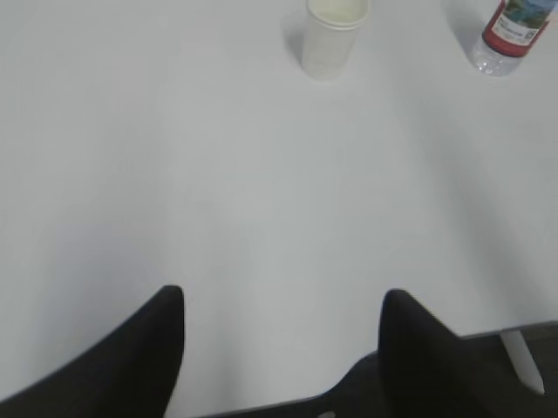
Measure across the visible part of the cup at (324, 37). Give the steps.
True size ~ 6.0 cm
Edge pixels: (303, 35), (354, 41)
Size in pixels = sqrt((354 - 303)**2 + (41 - 35)**2) = 51 px
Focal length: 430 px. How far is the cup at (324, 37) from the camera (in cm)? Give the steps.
Depth = focal length * true size / size in pixels = 430 * 6.0 / 51 = 50.6 cm
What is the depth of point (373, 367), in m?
0.346
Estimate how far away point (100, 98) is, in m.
0.475
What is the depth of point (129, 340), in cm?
9.1
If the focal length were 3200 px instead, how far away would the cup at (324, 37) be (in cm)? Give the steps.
Depth = focal length * true size / size in pixels = 3200 * 6.0 / 51 = 376.5 cm
